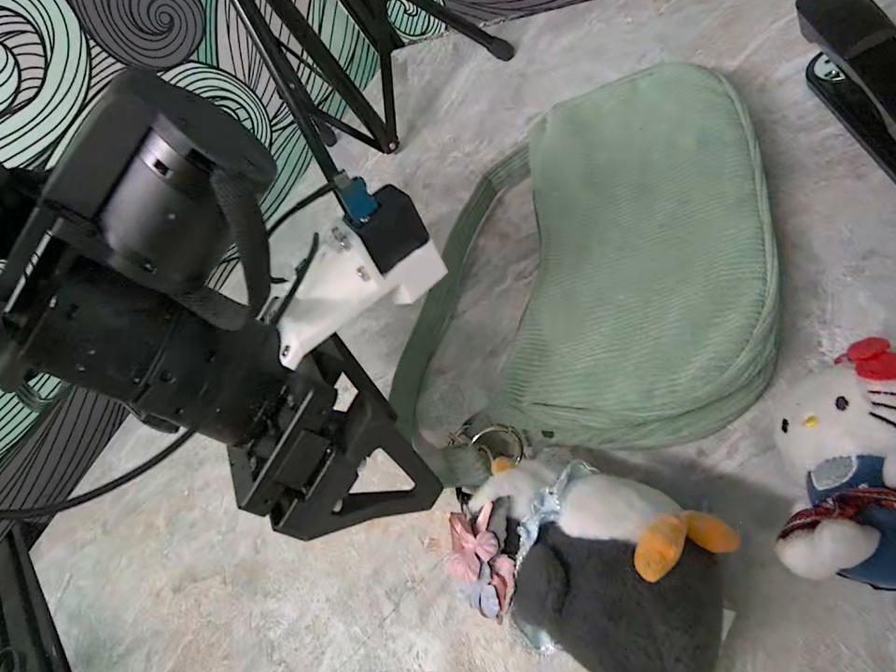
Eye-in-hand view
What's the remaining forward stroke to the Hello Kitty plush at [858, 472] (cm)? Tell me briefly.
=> Roughly 11.2 centimeters ahead of the tips.
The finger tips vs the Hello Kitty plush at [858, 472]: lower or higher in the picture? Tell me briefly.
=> The finger tips are lower in the picture.
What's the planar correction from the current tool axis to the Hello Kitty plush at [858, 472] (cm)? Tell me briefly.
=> It's 17.3 centimeters to the right and 8.1 centimeters down.
